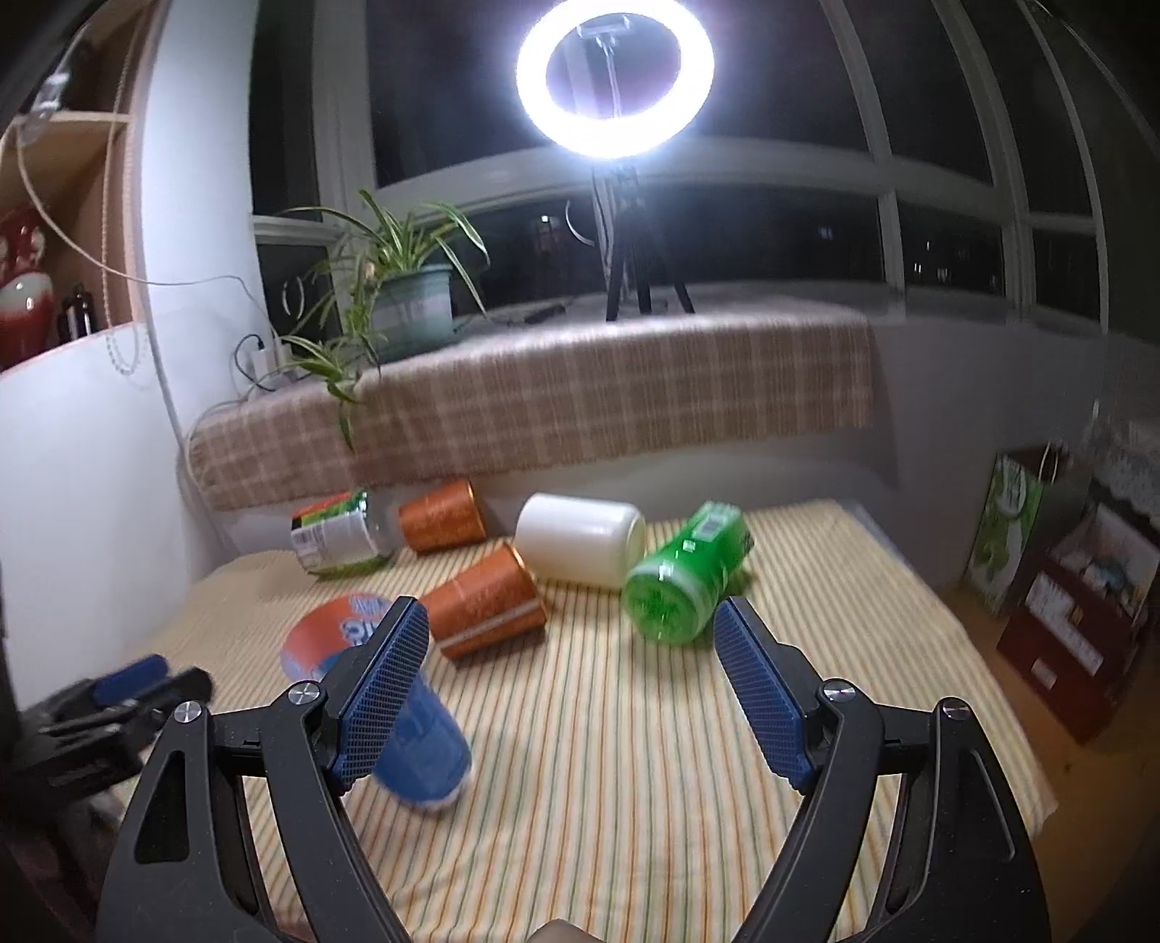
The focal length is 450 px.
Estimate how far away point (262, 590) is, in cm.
42.9
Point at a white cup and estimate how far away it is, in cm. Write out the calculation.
Pixel: (565, 538)
Edges: (573, 582), (586, 499)
Span in the image = sqrt((586 - 573)^2 + (582 - 499)^2) = 84 px
Real span ≈ 6.9 cm
Depth = focal length * real span / span in the image = 450 * 6.9 / 84 = 37.0 cm
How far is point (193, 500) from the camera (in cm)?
50.8
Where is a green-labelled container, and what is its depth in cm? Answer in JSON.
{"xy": [674, 587], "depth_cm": 28.0}
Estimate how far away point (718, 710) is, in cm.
24.3
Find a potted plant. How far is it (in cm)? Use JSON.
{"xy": [388, 270], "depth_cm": 50.2}
